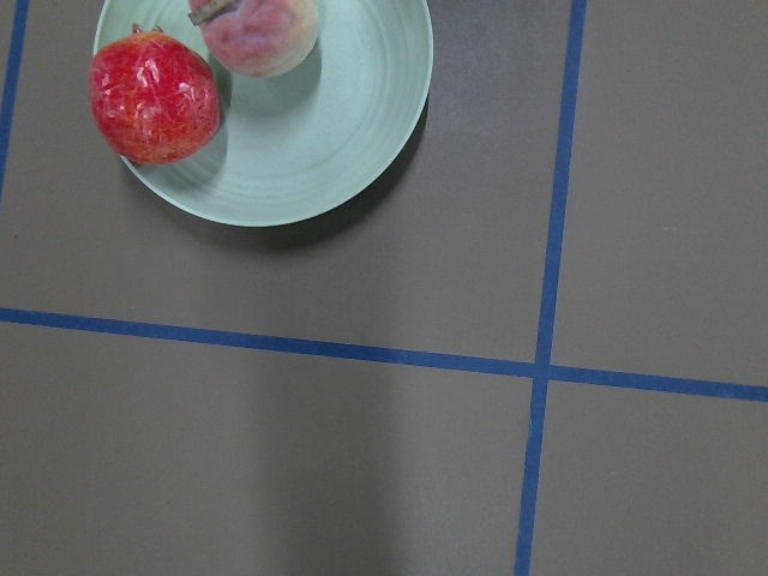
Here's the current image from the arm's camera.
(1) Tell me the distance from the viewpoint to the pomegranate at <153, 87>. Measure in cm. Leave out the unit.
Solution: 32.7
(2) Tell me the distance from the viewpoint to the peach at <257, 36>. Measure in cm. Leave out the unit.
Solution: 33.1
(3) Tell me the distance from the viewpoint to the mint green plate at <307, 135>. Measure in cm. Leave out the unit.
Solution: 38.8
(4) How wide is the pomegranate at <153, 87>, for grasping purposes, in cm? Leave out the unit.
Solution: 7.8
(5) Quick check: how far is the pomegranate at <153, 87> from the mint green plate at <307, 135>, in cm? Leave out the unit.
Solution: 10.4
